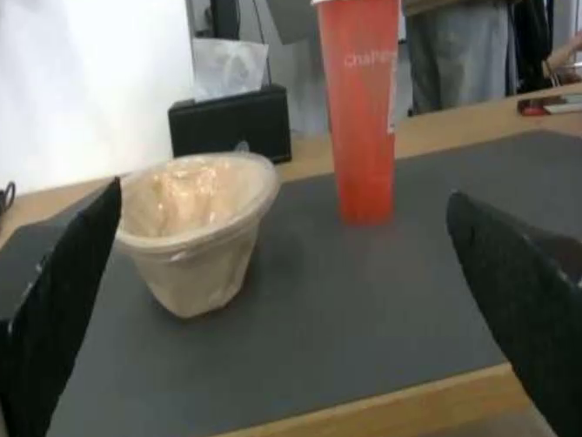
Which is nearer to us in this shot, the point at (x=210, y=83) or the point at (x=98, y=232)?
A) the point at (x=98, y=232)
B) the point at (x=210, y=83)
A
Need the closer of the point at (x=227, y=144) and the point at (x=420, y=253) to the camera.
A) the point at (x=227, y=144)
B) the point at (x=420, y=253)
B
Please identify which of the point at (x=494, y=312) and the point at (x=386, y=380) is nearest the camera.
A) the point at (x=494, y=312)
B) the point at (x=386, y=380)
A
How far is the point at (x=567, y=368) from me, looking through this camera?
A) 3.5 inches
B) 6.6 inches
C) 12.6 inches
A
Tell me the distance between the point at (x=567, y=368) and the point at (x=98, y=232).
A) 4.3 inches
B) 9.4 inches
A
